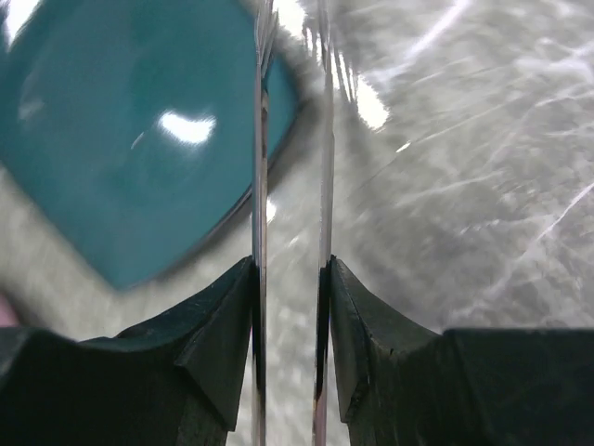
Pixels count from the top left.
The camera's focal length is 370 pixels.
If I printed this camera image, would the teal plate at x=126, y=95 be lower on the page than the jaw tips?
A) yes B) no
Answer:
B
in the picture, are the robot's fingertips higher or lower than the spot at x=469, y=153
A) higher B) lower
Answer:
B
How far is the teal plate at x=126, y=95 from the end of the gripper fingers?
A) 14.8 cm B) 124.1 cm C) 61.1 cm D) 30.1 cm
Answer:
A
